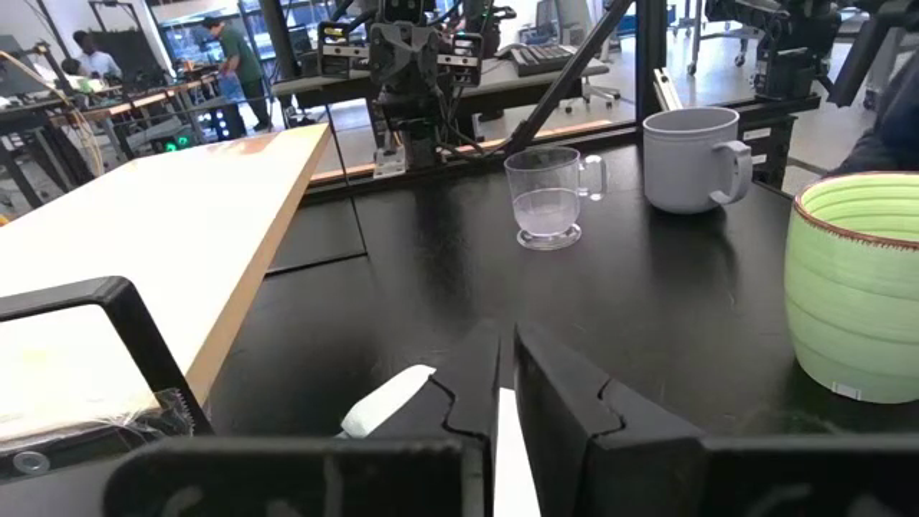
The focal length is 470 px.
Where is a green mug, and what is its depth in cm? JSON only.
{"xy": [840, 346], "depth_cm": 23.4}
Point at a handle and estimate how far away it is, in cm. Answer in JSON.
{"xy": [738, 152], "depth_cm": 40.2}
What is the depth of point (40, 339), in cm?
16.0
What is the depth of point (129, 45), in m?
3.919
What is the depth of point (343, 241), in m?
0.560
